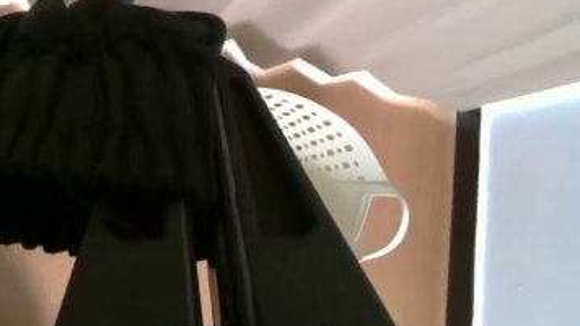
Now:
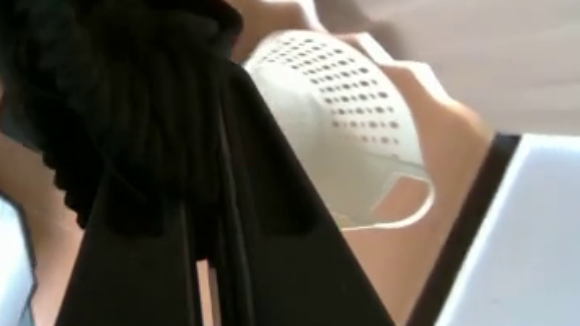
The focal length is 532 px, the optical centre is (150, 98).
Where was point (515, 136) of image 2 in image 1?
[475, 110]
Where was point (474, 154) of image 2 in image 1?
[444, 140]
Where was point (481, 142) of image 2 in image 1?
[446, 127]
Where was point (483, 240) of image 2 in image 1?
[483, 225]
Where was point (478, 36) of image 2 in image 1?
[393, 38]
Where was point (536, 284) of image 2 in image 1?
[548, 257]
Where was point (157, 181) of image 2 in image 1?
on the gripper
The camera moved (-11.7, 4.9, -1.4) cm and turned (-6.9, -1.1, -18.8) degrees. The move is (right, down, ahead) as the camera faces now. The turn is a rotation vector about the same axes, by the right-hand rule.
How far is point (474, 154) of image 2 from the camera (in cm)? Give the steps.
Same point in image 1: (444, 140)
Lens distortion: small
Without the rotation = (444, 140) rotated by (6.9, 1.1, 18.8) degrees = (434, 171)
Shift in x = 434 − 474 = -40 px
Pixels from centre = 434 − 150 = 284 px
Depth = (focal length × move right − pixels from centre × move ahead) / shift = (532 × (-11.7) − 284 × (-1.4)) / (-40) = (-6224.4 − (-397.6)) / (-40) = -5826.8 / (-40) = 145.7 cm
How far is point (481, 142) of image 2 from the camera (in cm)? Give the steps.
Same point in image 1: (446, 127)
Lens distortion: small
Without the rotation = (446, 127) rotated by (6.9, 1.1, 18.8) degrees = (441, 160)
Shift in x = 441 − 481 = -40 px
Pixels from centre = 441 − 150 = 291 px
Depth = (focal length × move right − pixels from centre × move ahead) / shift = (532 × (-11.7) − 291 × (-1.4)) / (-40) = (-6224.4 − (-407.4)) / (-40) = -5817 / (-40) = 145.4 cm
